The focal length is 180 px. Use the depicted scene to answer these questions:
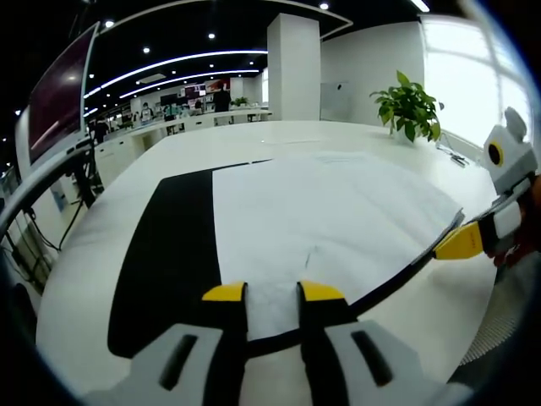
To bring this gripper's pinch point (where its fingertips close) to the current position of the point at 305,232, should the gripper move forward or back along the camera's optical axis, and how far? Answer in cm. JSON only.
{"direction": "forward", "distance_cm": 5.2}

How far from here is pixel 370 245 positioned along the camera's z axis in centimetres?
14.2

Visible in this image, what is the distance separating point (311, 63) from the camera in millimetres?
2235

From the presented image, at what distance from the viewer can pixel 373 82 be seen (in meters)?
2.06

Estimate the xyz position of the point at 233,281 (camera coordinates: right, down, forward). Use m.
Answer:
(-0.029, 0.060, 0.125)

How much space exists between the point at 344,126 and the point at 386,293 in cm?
103.8

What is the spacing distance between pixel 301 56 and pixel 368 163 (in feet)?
9.54

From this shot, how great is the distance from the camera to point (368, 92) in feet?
7.29

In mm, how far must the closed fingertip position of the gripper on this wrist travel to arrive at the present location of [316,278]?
31

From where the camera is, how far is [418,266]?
0.12 meters

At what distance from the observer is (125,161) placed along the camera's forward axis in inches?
66.67

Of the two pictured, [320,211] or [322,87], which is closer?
[320,211]

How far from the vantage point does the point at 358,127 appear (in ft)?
3.19

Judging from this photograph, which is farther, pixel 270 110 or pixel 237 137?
pixel 270 110

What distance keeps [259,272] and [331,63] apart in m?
4.17

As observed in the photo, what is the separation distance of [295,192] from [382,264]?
0.14m

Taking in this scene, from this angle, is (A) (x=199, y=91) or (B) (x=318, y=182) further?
(A) (x=199, y=91)

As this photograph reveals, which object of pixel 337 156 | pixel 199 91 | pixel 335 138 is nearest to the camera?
pixel 337 156

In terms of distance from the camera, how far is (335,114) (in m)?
3.08

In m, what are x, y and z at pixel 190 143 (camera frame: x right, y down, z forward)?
(-0.302, -0.220, 0.586)

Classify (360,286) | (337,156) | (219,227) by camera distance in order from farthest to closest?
(337,156) > (219,227) > (360,286)

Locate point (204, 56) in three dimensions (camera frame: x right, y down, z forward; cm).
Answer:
(-199.5, -429.7, 360.9)

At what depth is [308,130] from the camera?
711mm

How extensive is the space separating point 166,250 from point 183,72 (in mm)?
7053

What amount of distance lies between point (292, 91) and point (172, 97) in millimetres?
3875

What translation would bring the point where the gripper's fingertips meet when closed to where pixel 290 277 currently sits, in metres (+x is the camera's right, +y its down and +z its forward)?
(0.010, -0.002, 0.010)

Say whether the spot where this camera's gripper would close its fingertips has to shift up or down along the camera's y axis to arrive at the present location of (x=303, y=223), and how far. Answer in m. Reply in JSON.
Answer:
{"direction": "up", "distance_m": 0.037}
